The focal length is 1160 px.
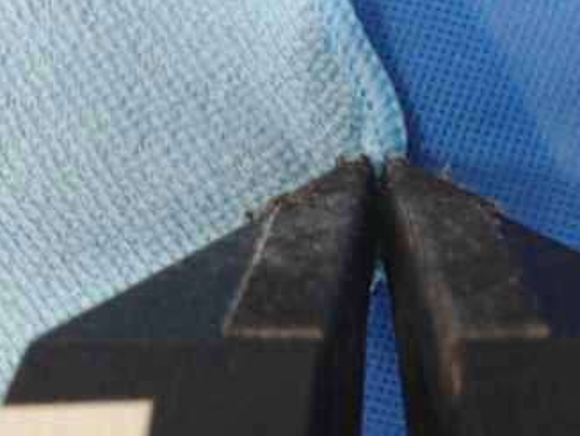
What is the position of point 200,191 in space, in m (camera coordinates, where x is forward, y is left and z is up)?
(0.170, 0.013, 0.004)

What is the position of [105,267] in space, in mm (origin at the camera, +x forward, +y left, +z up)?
(171, 27, -7)

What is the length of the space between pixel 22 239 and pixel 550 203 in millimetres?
76

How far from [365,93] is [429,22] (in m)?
0.016

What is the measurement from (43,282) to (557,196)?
0.075 metres

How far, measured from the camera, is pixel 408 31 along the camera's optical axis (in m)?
0.160

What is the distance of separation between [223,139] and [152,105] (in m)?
0.012

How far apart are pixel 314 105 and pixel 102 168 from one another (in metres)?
0.032

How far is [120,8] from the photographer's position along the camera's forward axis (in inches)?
6.68

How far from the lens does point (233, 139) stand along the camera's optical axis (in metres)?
0.170

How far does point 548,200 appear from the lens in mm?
160

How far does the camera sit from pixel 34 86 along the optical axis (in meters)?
0.171

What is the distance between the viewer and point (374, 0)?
16.8 centimetres

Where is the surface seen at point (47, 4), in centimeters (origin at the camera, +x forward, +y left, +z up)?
(17.0, 3.5, 3.1)

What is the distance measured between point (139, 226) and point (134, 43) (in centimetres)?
2.7

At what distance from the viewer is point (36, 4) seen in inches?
6.70

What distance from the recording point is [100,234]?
17.1cm

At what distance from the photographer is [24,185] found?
0.171 m
